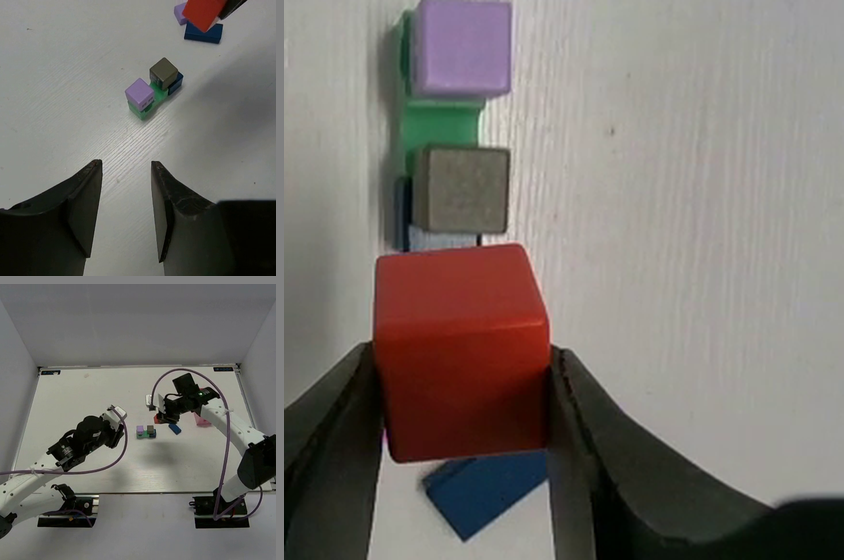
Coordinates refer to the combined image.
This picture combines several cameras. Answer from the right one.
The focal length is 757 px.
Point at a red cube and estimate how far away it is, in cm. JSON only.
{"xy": [461, 339], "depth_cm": 12.7}
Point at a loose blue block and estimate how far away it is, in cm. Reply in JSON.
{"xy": [485, 493], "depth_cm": 31.4}
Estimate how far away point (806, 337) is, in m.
0.35
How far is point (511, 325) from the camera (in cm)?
12.7
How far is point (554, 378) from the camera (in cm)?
12.7
